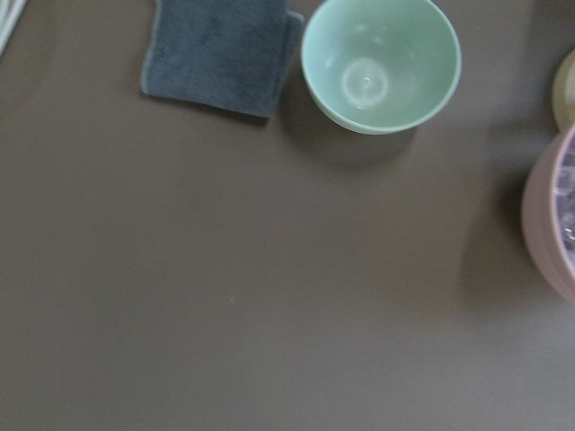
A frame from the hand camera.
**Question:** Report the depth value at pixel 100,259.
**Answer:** Roughly 371 mm.

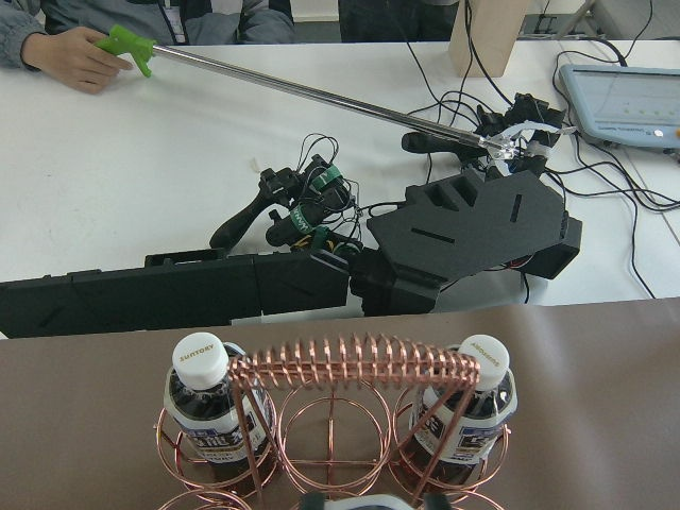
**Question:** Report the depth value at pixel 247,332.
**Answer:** Roughly 534 mm.

